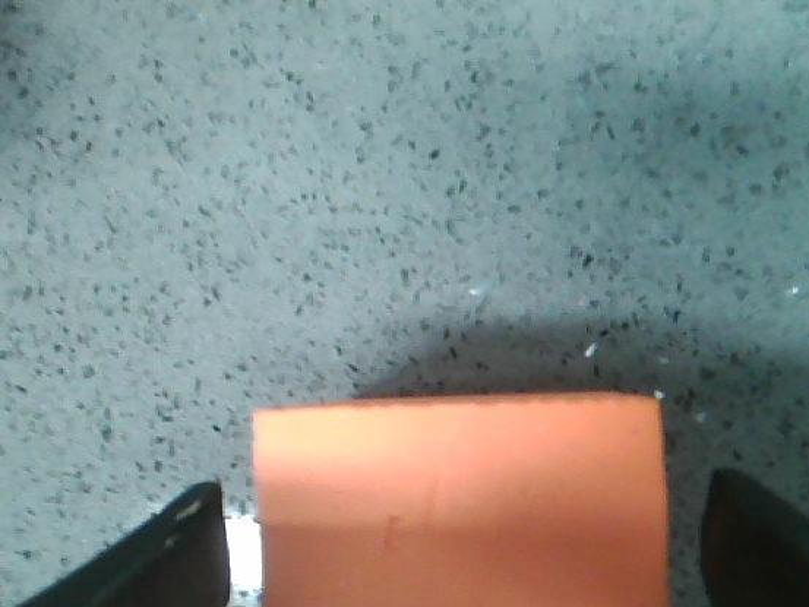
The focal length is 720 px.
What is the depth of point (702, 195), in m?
0.162
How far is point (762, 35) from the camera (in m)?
0.163
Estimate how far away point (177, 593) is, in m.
0.095
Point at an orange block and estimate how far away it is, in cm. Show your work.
Location: (465, 547)
Edge pixels: (263, 557), (665, 546)
Apparent size = √((665 - 263)² + (557 - 546)²) = 402 px
True size ≈ 5.6 cm
Distance = focal length × true size / apparent size = 720 × 5.6 / 402 = 10.0 cm
